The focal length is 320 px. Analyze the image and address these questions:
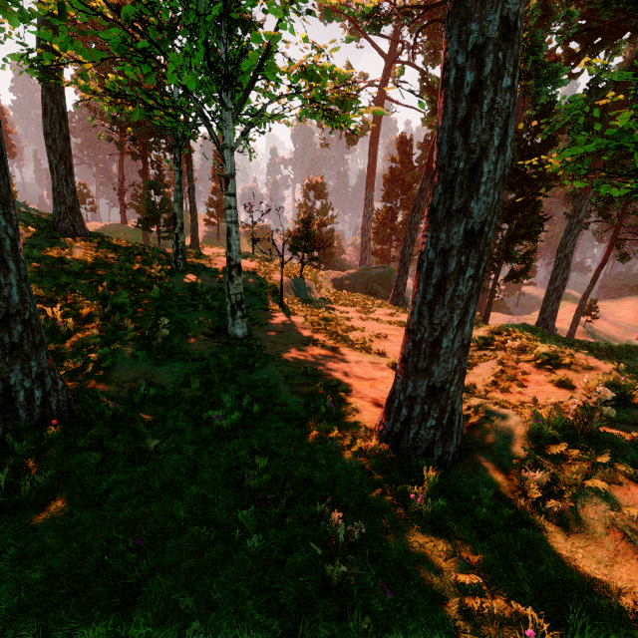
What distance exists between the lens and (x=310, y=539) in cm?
361

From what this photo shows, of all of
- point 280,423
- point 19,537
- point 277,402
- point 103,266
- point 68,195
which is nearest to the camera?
point 19,537

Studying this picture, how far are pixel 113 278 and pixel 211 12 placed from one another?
27.2ft

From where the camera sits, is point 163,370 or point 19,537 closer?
point 19,537

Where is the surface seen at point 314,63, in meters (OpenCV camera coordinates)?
(-0.10, -5.49, 6.84)

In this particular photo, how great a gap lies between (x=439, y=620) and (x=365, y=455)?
2.15 meters

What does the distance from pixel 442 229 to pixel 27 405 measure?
20.7 feet

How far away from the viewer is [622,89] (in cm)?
1806

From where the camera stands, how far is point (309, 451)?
4898mm

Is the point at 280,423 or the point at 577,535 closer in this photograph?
the point at 577,535

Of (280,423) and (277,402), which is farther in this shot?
(277,402)

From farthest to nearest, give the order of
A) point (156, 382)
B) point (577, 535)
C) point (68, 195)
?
1. point (68, 195)
2. point (156, 382)
3. point (577, 535)

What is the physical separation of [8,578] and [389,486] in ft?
13.4

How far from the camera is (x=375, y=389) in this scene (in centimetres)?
707

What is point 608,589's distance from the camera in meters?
3.25

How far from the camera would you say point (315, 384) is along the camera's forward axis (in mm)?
6980

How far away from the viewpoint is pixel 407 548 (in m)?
3.55

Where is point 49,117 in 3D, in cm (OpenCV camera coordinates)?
(-1109, -831, 1312)

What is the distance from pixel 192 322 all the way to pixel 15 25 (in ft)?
23.5

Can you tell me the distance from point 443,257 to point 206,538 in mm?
4323

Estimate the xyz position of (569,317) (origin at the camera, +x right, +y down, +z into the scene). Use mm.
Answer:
(42220, -252, 53719)

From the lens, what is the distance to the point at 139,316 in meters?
8.95

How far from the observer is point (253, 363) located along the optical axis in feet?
25.6
